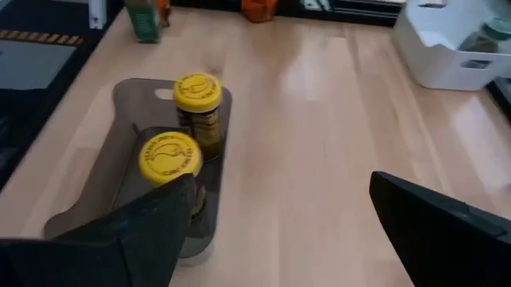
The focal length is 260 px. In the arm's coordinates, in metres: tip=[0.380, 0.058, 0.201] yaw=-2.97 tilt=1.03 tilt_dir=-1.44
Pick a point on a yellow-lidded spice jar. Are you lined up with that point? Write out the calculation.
Yellow-lidded spice jar: pixel (197, 88)
Where the gripper would land if lowered vertically: (253, 279)
Error right in the picture ≈ -0.062 m
Error up in the picture ≈ 0.150 m
Picture right, in the arm's axes = (cos(yaw), sin(yaw)) = (cos(-2.97), sin(-2.97)) = (-0.985, -0.171)
Picture up, in the arm's axes = (-sin(yaw), cos(yaw)) = (0.171, -0.985)
Move = error right × picture right + error up × picture up = -0.062 × (-0.985, -0.171) + 0.150 × (0.171, -0.985) = (0.087, -0.137) m
New position = tip + move = (0.380, 0.058) + (0.087, -0.137) = (0.467, -0.079) m
Length of the move = √(0.087² + (-0.137)²) = 0.162 m
Lined up (within 0.02 m)? 0.162 ≥ 0.02, so no
